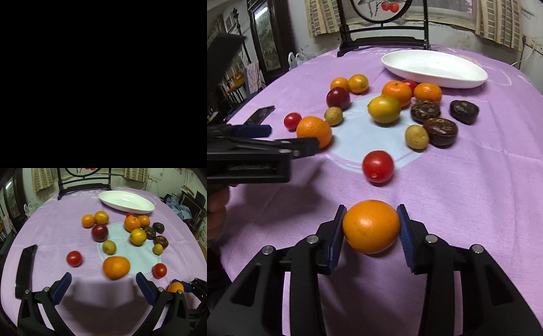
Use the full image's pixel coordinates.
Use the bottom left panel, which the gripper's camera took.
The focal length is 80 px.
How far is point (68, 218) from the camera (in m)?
0.234
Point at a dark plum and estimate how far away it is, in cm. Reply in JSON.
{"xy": [100, 232], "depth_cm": 16.0}
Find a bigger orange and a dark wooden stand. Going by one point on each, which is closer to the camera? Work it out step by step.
Bigger orange: at (116, 267), depth ≈ 10.8 cm
Dark wooden stand: at (84, 187), depth ≈ 40.5 cm
Comparison: 10.8 < 40.5
Closer to the camera: bigger orange
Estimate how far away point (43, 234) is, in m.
0.191
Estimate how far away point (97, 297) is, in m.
0.113
